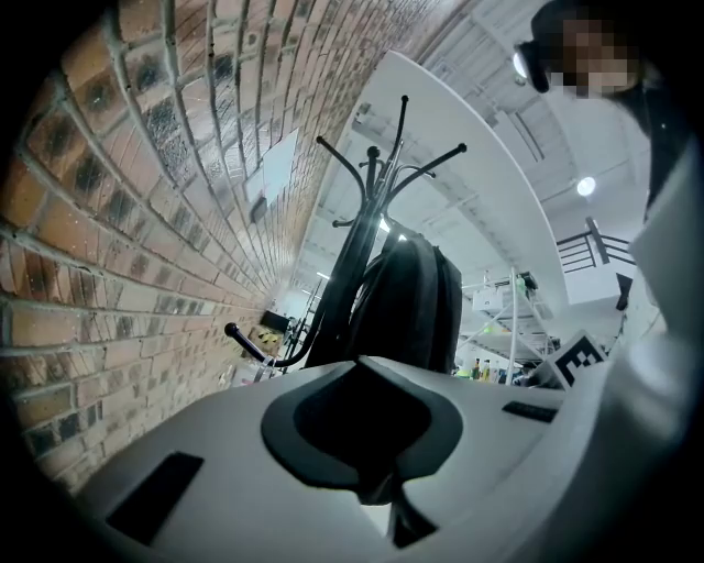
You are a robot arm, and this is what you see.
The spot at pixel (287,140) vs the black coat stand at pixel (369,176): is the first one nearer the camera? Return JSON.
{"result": false}
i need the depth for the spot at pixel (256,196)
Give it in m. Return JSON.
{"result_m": 0.504}
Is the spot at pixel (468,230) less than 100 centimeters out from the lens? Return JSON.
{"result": false}
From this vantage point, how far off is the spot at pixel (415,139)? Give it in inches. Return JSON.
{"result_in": 48.3}
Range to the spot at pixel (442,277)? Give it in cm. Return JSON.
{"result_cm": 20.0}
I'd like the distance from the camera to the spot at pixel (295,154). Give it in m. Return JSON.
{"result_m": 0.594}
